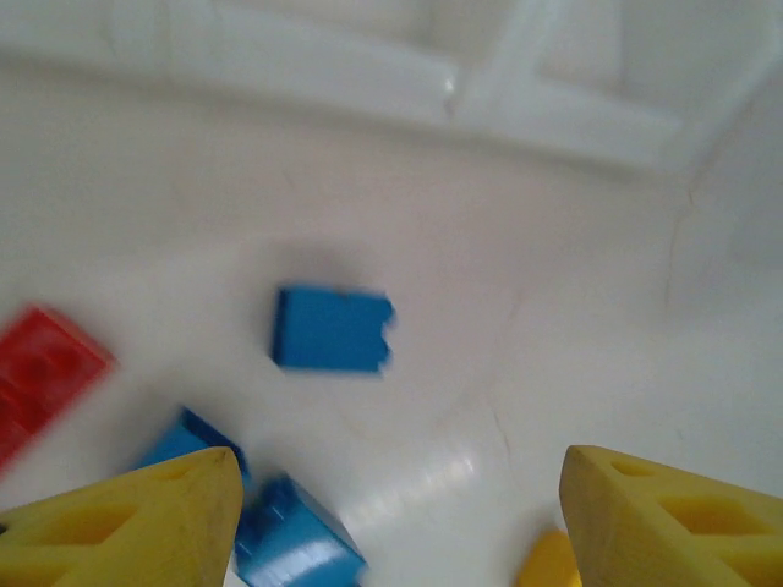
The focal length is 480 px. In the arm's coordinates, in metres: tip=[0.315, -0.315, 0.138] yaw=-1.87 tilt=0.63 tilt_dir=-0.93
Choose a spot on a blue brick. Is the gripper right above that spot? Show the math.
Blue brick: pixel (332, 328)
Going straight down, the gripper lands at: (289, 388)
Offset right in the picture ≈ 0.010 m
Offset up in the picture ≈ 0.026 m
Picture right, in the arm's axes = (cos(yaw), sin(yaw)) = (cos(-1.87), sin(-1.87)) = (-0.295, -0.956)
Picture up, in the arm's axes = (-sin(yaw), cos(yaw)) = (0.956, -0.295)
Move = offset right × picture right + offset up × picture up = 0.010 × (-0.295, -0.956) + 0.026 × (0.956, -0.295) = (0.022, -0.017) m
Target = tip + move = (0.315, -0.315) + (0.022, -0.017) = (0.337, -0.332) m
Distance to move = √(0.022² + (-0.017)²) = 0.028 m
Lined up (within 0.02 m)? 0.028 ≥ 0.02, so no
